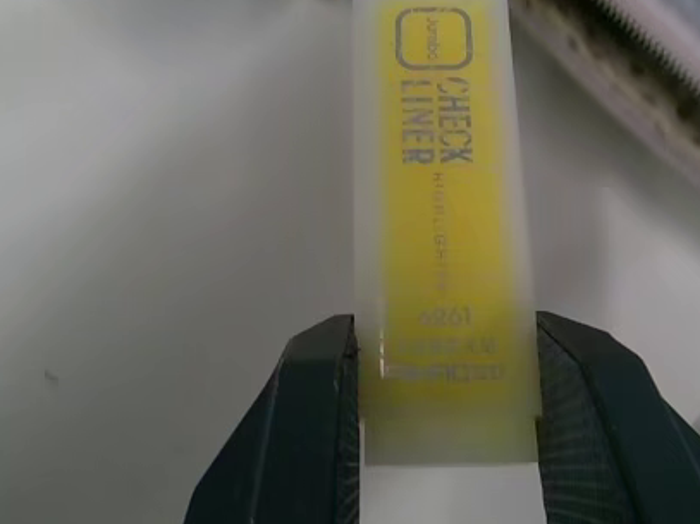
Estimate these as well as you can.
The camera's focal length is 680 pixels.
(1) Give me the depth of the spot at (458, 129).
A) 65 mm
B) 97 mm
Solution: B) 97 mm
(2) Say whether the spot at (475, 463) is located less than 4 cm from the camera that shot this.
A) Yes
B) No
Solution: B) No
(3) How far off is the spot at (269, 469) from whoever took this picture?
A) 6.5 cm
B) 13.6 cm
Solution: A) 6.5 cm
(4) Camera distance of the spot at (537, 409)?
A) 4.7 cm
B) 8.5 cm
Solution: B) 8.5 cm
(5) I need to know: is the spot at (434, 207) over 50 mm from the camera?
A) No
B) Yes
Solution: B) Yes
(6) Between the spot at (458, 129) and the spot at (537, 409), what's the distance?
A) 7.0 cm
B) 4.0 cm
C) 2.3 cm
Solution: B) 4.0 cm
